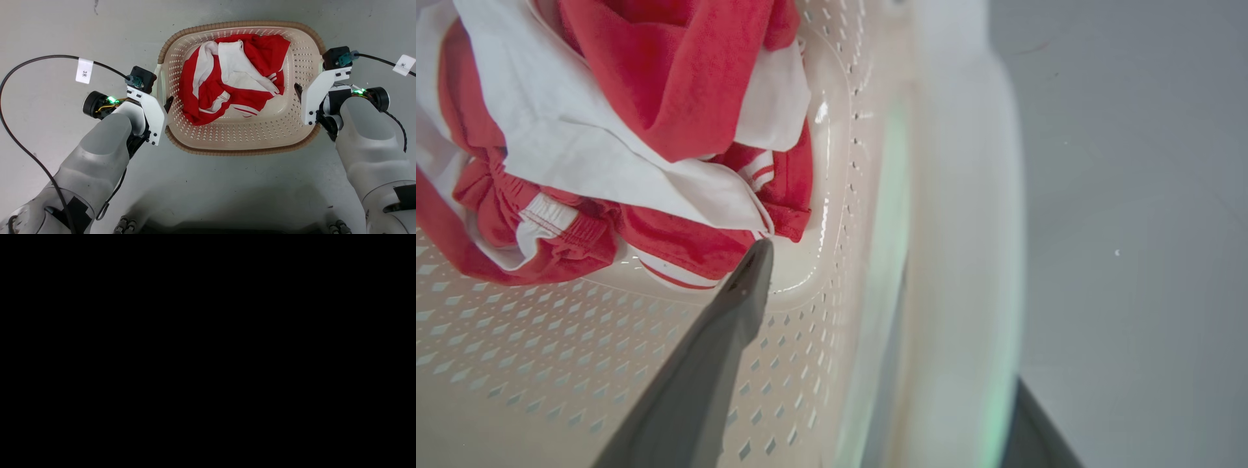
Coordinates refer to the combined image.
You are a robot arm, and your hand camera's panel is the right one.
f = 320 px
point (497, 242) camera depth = 196 millimeters
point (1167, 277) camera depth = 210 millimeters
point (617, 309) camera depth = 226 millimeters
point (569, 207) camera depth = 190 millimeters
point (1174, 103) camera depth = 177 millimeters
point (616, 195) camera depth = 173 millimeters
